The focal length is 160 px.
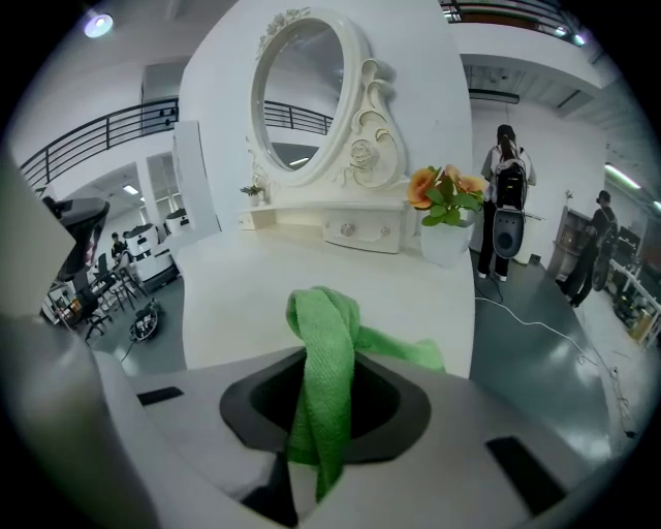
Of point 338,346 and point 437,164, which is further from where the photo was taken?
point 437,164

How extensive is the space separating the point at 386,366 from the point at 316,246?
28.3 cm

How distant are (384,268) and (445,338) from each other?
0.13m

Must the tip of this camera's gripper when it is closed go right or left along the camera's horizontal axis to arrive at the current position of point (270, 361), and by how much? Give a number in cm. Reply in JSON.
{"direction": "left", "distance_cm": 2.7}

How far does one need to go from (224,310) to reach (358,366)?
0.18 metres

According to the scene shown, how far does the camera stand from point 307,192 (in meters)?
0.47

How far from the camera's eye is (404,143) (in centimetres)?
25.6

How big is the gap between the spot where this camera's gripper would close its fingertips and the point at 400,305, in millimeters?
99

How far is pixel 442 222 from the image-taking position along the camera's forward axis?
0.17m

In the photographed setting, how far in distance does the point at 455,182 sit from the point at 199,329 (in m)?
0.36

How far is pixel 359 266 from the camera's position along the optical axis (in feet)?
0.79

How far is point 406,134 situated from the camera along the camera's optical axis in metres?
0.24

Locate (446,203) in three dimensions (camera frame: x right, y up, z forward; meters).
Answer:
(0.143, 0.081, 0.157)

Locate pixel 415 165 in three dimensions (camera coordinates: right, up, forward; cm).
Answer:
(17.6, 21.4, 26.5)

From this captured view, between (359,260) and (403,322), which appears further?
(359,260)

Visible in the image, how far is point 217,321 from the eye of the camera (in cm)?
15.7

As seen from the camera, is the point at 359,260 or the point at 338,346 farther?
the point at 359,260

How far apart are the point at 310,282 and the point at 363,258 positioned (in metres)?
0.10

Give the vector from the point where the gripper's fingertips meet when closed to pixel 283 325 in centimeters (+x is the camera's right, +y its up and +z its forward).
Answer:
(-4.2, -0.6, 4.5)

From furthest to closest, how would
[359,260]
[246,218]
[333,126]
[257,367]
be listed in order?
[246,218], [333,126], [359,260], [257,367]

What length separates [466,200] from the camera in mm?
137

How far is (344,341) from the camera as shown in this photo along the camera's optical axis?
0.09 meters

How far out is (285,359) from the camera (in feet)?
0.26

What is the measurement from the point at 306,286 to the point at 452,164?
35.9 cm

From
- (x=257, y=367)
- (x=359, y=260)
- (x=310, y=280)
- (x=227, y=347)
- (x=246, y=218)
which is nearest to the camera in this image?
(x=257, y=367)

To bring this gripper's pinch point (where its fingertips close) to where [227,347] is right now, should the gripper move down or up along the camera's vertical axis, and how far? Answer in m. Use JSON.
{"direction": "down", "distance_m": 0.025}

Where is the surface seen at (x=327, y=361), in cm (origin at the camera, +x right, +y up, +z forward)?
(-0.2, -5.1, 7.9)
